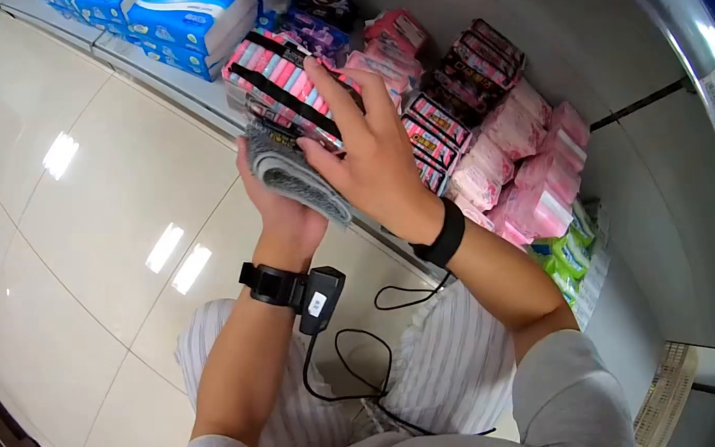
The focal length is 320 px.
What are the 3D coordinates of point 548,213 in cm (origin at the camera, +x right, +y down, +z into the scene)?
(32.5, -2.2, 46.6)

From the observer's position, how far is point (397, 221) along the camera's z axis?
288 mm

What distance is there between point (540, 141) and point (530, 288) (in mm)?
360

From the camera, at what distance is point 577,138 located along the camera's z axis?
51.3cm

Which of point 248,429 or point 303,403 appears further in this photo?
point 303,403

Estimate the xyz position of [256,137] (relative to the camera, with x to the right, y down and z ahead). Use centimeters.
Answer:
(-10.4, -9.2, 31.4)

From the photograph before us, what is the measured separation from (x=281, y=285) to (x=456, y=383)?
0.292 metres

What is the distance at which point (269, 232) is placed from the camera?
0.305 metres

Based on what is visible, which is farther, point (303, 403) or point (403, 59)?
point (403, 59)

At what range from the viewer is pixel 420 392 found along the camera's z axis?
16.88 inches

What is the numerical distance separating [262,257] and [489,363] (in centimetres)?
33.3

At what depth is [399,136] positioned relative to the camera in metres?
0.271

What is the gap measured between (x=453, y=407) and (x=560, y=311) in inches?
8.37

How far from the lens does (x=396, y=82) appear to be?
0.590 metres

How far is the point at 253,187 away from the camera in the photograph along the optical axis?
29.4 centimetres

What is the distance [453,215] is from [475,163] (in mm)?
341

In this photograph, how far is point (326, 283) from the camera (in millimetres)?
302

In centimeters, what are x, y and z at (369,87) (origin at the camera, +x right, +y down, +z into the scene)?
(1.3, -11.6, 25.4)

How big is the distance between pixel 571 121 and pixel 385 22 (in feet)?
1.438

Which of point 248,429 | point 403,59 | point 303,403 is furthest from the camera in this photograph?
point 403,59

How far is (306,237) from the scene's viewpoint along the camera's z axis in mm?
319

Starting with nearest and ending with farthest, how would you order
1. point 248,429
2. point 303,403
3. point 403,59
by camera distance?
1. point 248,429
2. point 303,403
3. point 403,59
